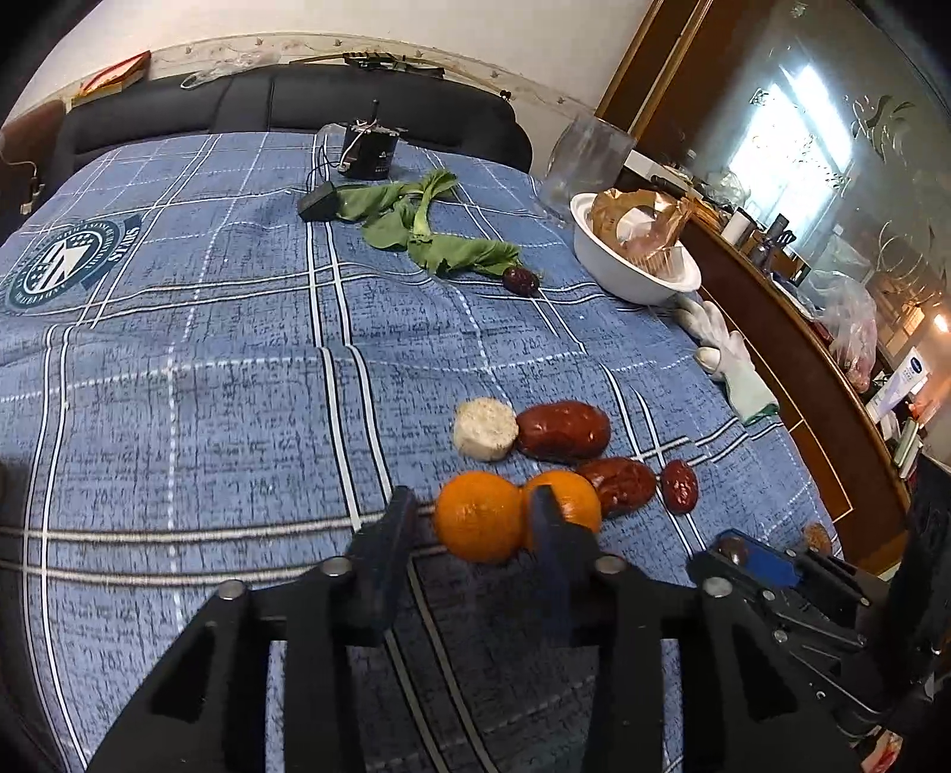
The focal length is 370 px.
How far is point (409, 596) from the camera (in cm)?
11.2
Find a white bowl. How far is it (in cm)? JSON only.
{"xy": [612, 272], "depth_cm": 29.1}
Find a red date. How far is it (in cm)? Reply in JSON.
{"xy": [678, 481], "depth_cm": 17.3}
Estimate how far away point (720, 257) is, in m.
0.594
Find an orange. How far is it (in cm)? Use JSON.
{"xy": [476, 516], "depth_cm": 11.6}
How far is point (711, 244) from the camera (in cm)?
61.1
